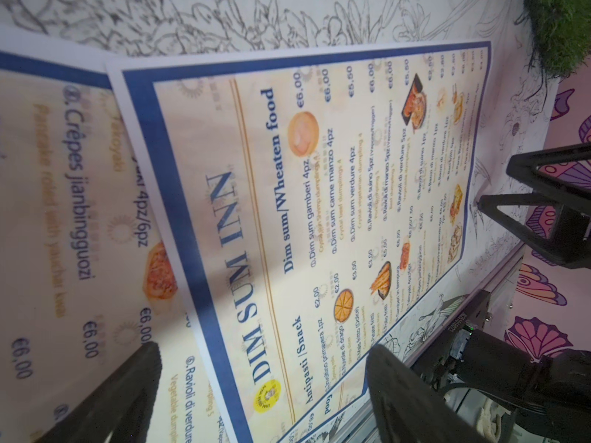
Q1. remaining end effector advance to the sheet @ 306,157 (inches)?
A1. 2.4 inches.

Q2. how to center the jaws on the sheet @ 306,157? left or right, up or down, how much
Use inches.
A2. Right by 0.8 inches, up by 2.2 inches.

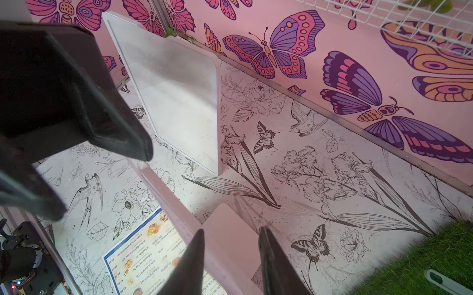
Q3. remaining end effector advance to the rack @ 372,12 (inches)?
A3. 11.7 inches.

Q4. how to center the jaws on the rack? left or right, up or down, how much
Use inches.
A4. Right by 9.5 inches, up by 6.0 inches.

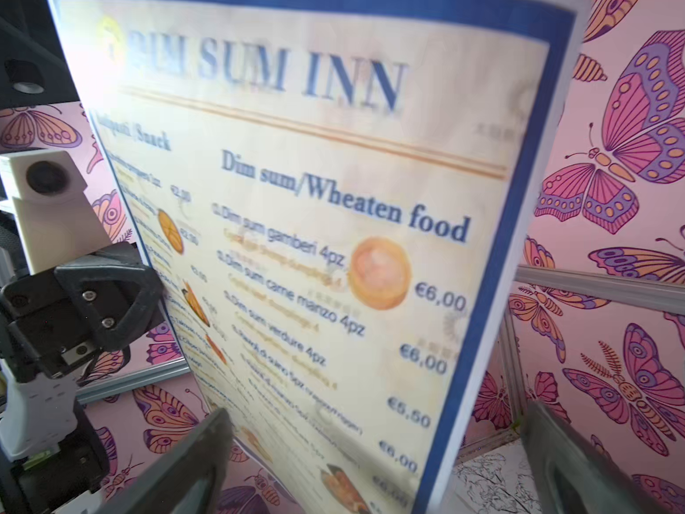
Q5. remaining end effector advance to the menu (inches)?
A5. 0.3 inches.

Q6. how to center the jaws on the menu? left or right, up or down, how much
Use inches.
A6. Left by 0.5 inches, up by 3.1 inches.

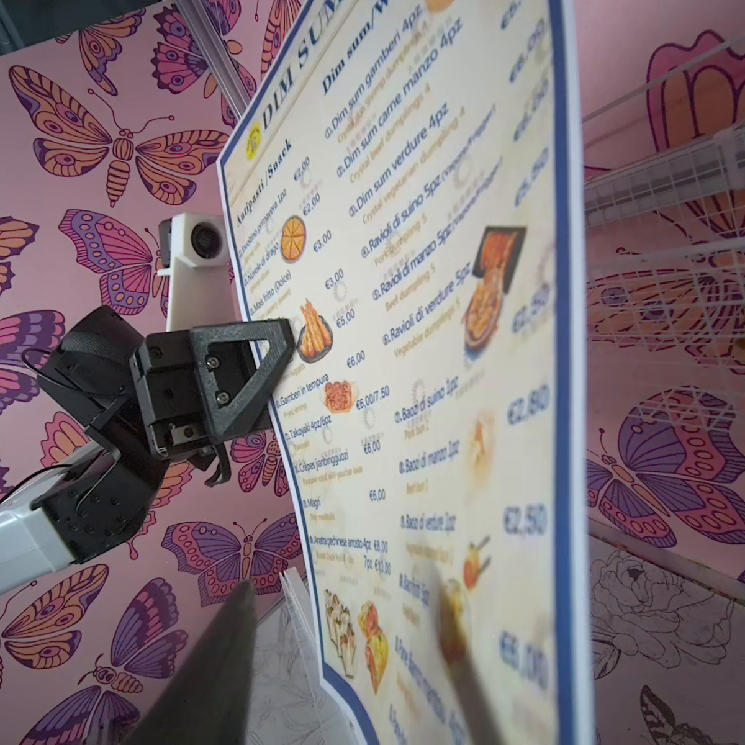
Q7. remaining end effector advance to the menu (inches)?
A7. 3.8 inches.

Q8. how to center the jaws on the menu? left or right, up or down, how much
Use inches.
A8. Right by 0.6 inches, up by 3.3 inches.

